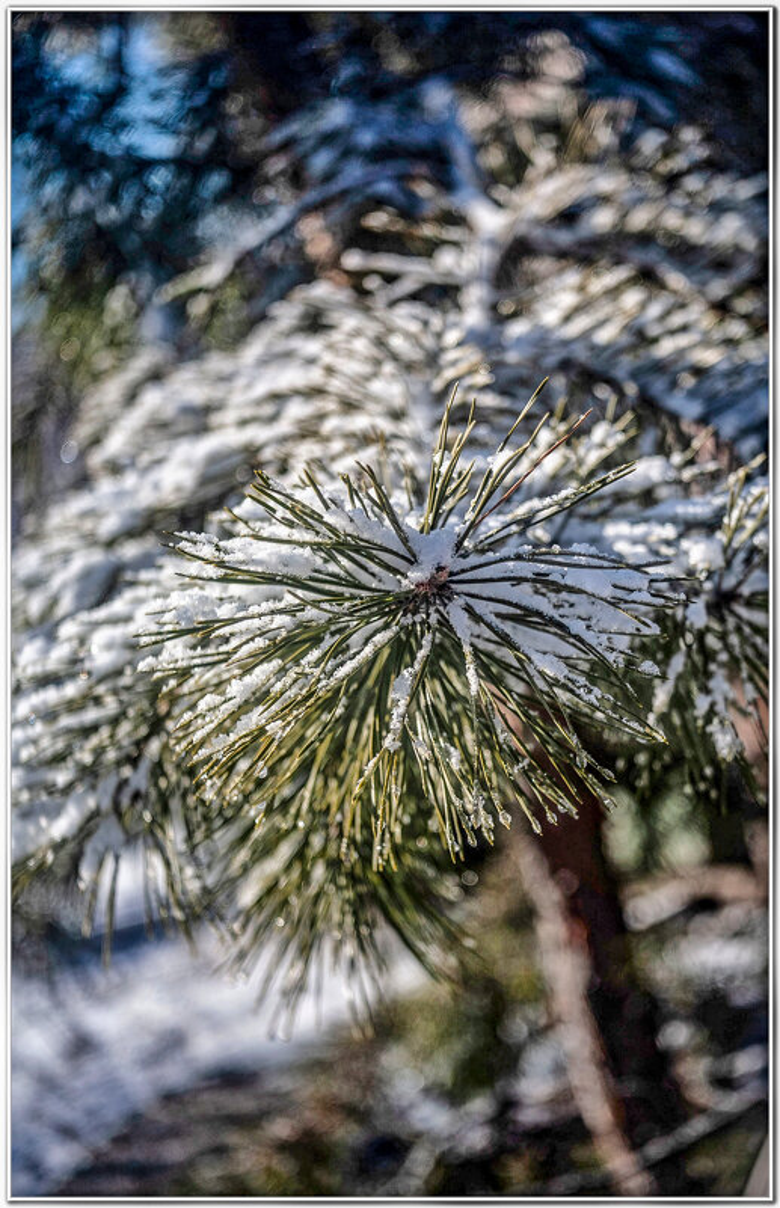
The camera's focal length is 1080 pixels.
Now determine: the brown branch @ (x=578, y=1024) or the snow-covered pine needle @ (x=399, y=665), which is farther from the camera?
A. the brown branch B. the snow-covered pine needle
A.
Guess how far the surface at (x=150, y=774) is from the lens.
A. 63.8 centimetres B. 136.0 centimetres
A.
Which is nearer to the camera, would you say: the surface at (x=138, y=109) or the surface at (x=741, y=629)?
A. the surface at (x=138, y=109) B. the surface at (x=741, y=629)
B.
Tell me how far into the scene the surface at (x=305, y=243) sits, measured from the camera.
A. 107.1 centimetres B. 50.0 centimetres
A.
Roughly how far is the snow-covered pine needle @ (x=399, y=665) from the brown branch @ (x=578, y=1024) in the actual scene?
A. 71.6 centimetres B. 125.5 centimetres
A.
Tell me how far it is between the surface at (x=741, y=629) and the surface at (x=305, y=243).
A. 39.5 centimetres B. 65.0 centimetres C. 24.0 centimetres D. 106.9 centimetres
B.
